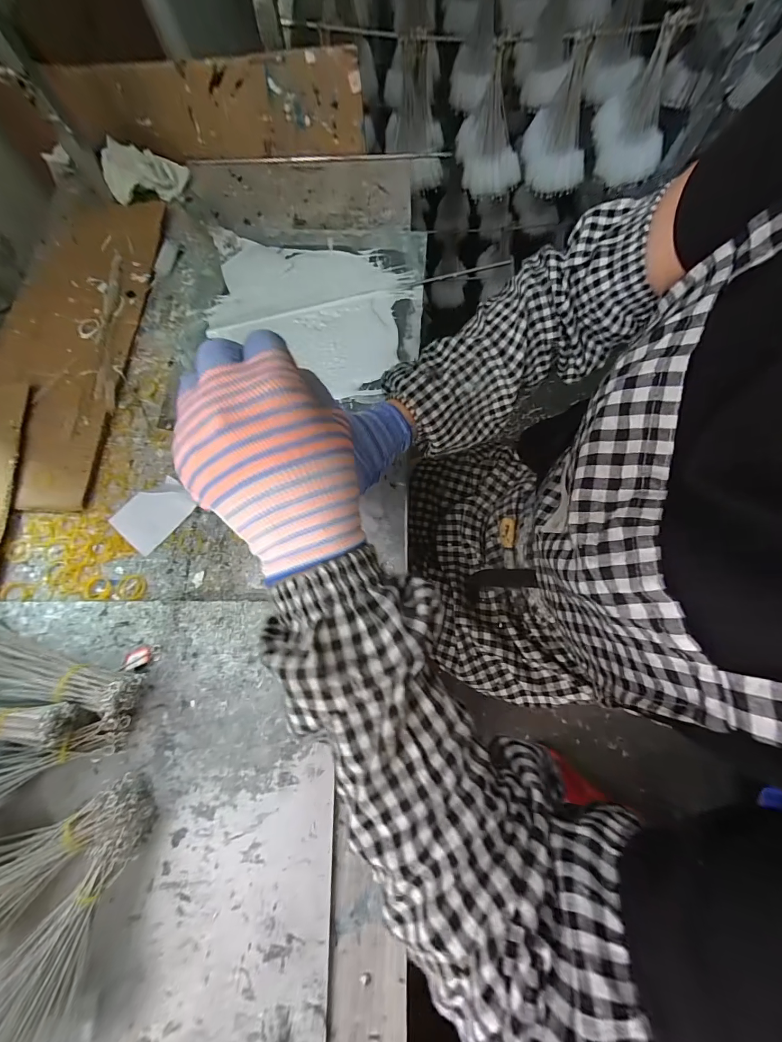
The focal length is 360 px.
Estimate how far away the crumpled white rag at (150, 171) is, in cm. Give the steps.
Endpoints: (100, 153), (189, 182)
Physical size ≈ 14.7 cm
Size in pixels = √((189 − 100)² + (182 − 153)²) = 94 px
Depth = focal length × physical size / size in pixels = 360 × 14.7 / 94 = 56.3 cm
